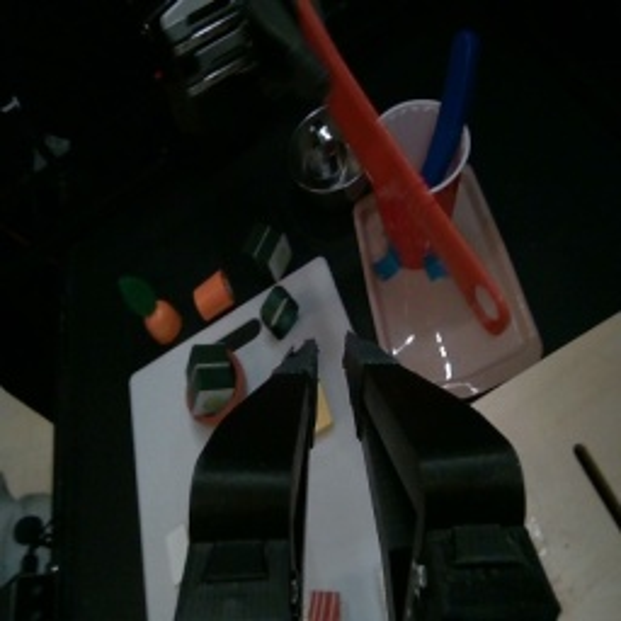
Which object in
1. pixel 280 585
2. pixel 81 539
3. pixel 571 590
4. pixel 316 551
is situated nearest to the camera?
pixel 280 585

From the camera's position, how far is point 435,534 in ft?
0.233

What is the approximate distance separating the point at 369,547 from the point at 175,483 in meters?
0.216

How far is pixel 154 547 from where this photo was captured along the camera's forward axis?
392 mm

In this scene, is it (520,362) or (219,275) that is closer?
(520,362)

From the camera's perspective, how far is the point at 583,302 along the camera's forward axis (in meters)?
0.366

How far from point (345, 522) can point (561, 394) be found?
197 mm

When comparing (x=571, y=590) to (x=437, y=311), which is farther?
(x=437, y=311)

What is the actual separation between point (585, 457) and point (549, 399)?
0.032 m

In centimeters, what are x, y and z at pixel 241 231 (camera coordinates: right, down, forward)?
(-10.1, -8.2, 54.4)

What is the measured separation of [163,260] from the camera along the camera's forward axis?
56.8 centimetres

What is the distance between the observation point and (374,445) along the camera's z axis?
0.384ft

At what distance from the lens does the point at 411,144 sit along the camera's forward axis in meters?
0.406

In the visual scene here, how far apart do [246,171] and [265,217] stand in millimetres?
90

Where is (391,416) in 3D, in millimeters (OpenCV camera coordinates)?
(18, 19, 88)

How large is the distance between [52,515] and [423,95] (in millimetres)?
627

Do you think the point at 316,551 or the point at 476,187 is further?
the point at 476,187

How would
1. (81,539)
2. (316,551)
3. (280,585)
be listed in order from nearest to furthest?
(280,585)
(316,551)
(81,539)

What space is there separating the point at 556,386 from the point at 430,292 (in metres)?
0.178

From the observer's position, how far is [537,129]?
46.3 centimetres

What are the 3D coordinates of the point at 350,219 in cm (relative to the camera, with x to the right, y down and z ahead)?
(4.9, -8.7, 49.4)

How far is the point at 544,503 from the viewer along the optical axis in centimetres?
22.6

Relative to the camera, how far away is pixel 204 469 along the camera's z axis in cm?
7.4
